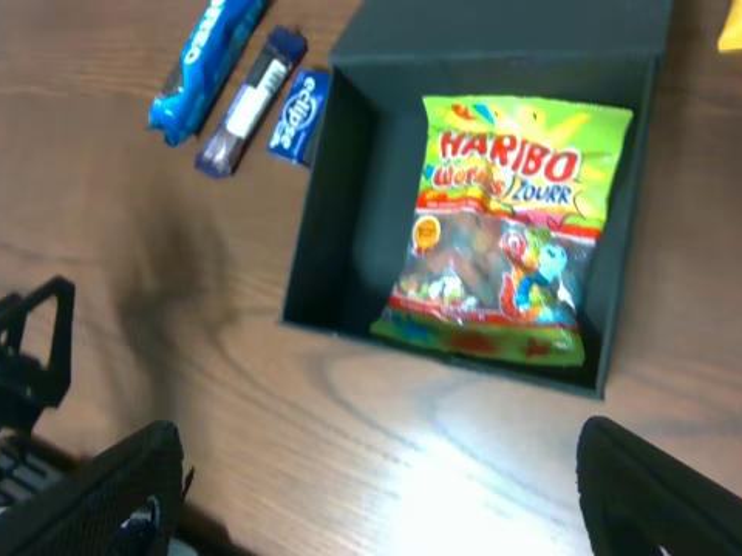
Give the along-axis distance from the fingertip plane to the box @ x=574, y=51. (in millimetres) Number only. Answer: 226
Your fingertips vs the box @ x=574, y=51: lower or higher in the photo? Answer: lower
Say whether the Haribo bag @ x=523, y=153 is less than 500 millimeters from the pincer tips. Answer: yes
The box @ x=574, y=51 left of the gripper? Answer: no
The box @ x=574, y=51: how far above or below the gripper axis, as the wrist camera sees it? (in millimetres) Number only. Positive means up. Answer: +69
